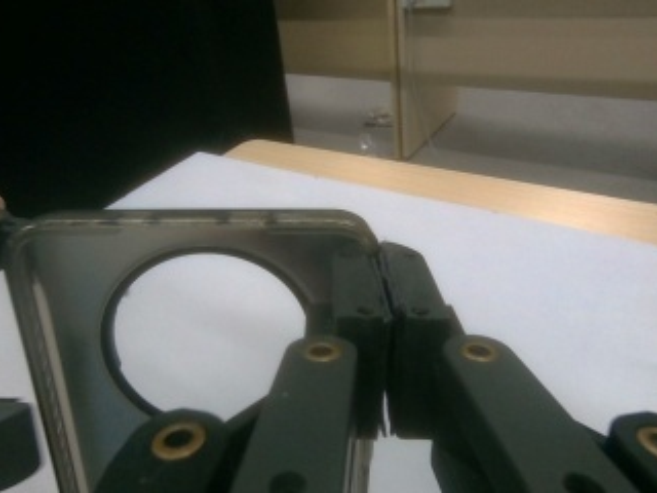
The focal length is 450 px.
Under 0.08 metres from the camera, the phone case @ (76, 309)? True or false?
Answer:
false
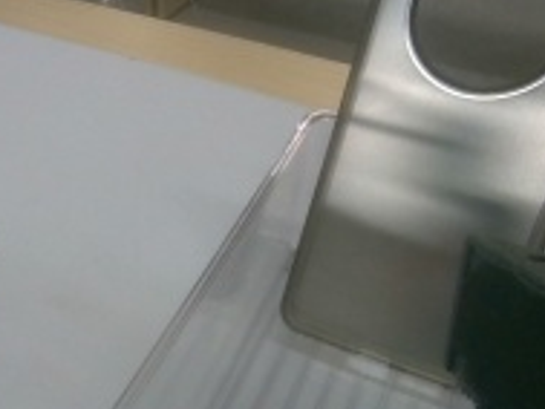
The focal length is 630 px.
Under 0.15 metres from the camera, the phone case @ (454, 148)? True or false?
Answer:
false
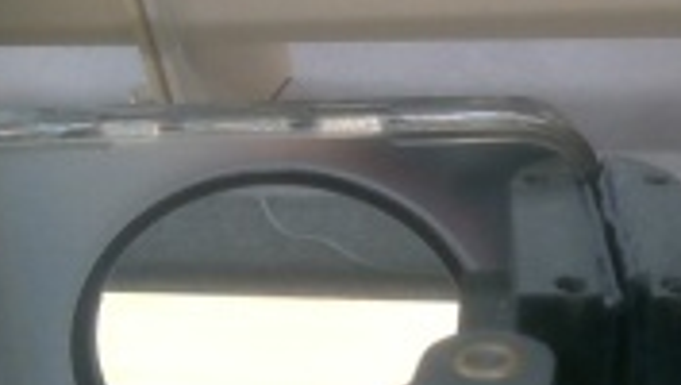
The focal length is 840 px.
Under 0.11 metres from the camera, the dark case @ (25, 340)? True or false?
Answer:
false
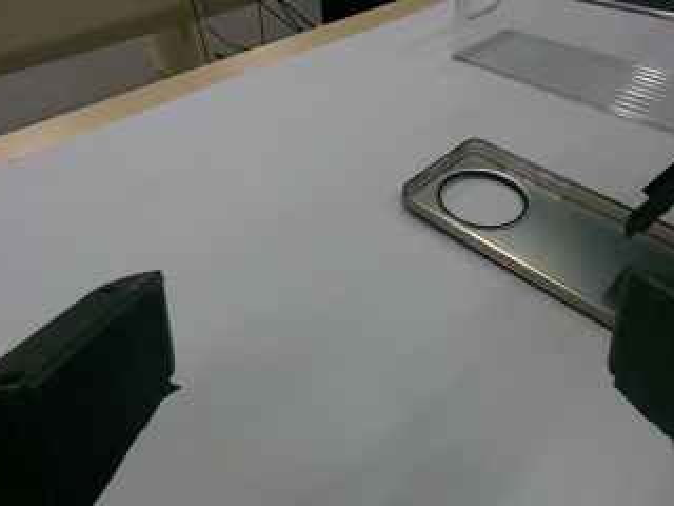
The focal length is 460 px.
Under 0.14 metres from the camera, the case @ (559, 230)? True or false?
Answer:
false
